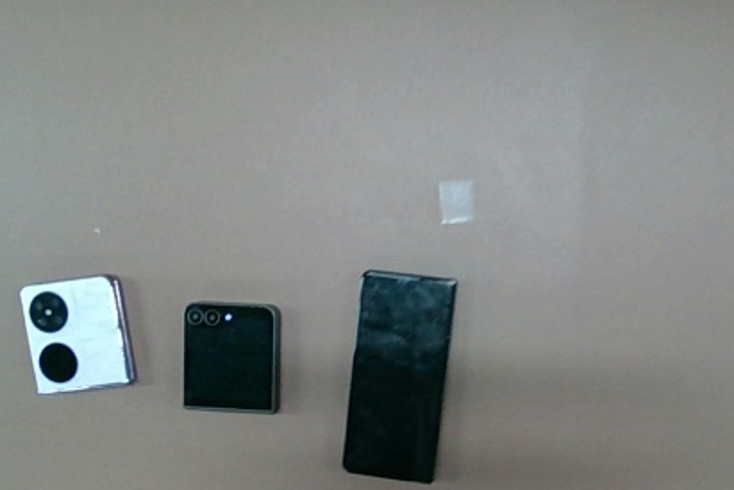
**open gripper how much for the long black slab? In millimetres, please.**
70

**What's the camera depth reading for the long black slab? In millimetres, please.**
525

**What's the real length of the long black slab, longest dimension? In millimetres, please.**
158

